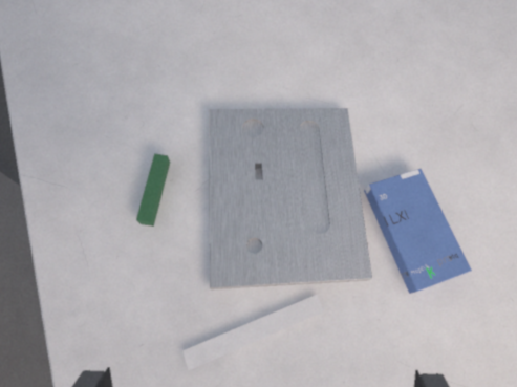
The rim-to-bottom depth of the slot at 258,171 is 1.2 centimetres.
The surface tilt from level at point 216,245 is 0°.
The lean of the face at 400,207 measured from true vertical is 90°.
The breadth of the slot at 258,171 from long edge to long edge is 0.7 centimetres.
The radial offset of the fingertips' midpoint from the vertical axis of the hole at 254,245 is 9.5 centimetres.
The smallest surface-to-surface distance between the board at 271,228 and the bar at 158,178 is 3.8 centimetres.
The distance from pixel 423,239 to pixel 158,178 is 24.9 centimetres.
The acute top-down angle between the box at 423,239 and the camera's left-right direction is 72°.
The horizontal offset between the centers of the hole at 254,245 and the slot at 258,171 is 7.2 centimetres.
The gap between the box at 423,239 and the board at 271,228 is 0.8 centimetres.
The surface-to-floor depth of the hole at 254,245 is 0.7 centimetres.
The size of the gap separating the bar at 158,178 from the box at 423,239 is 19.2 centimetres.
